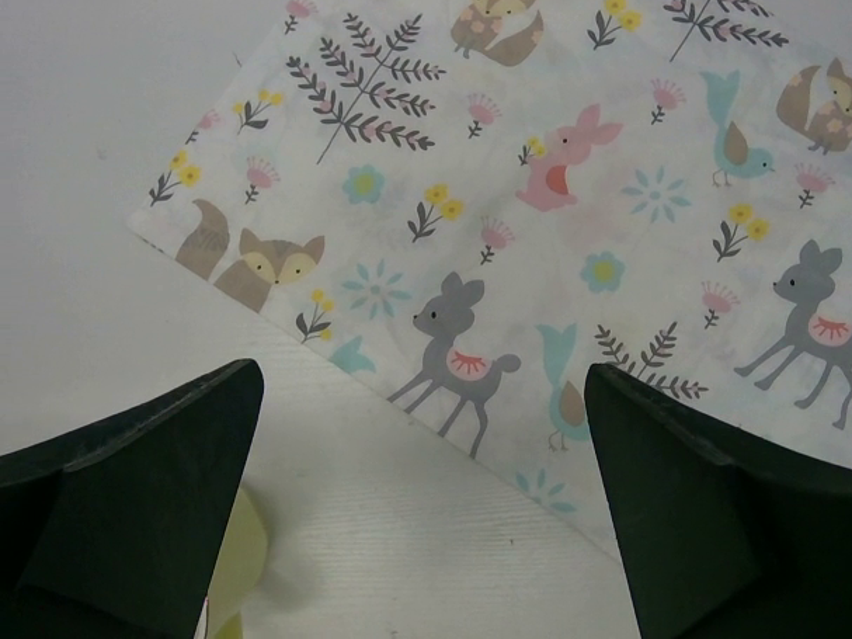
Prompt: What is the forward (approach-axis) distance from the jaw tips to the cloth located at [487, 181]? (Unit: meters)
Response: 0.199

Prompt: Compute the lateral displacement of the cloth from the center of the fingertips. (Unit: meters) Count right as positive.
Response: 0.032

